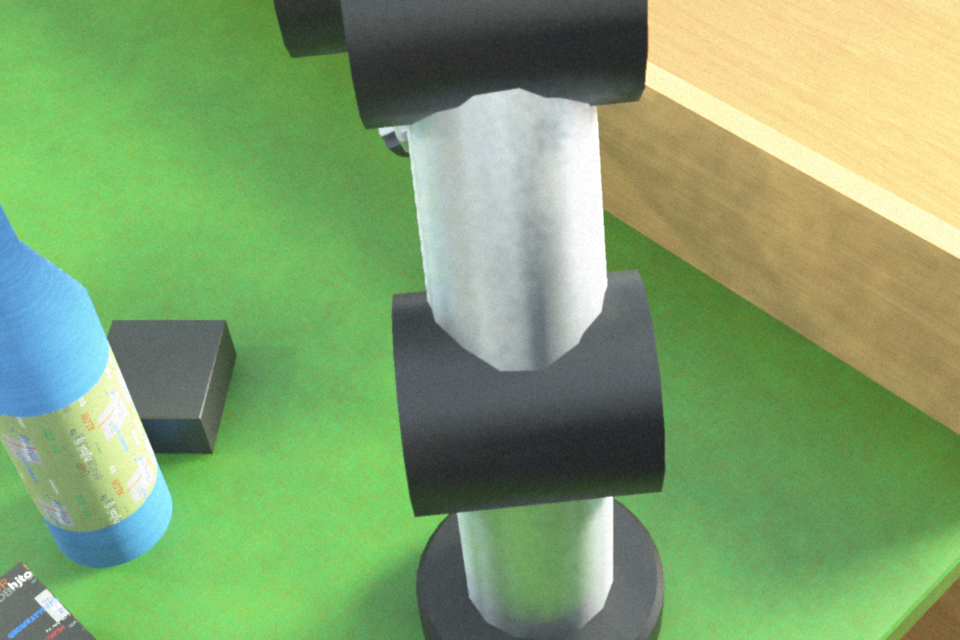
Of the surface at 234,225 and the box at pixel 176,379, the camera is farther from the surface at 234,225.
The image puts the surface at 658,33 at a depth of 257.7 cm.
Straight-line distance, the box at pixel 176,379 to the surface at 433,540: 21.8 cm.
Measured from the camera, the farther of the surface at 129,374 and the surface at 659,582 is the surface at 129,374.
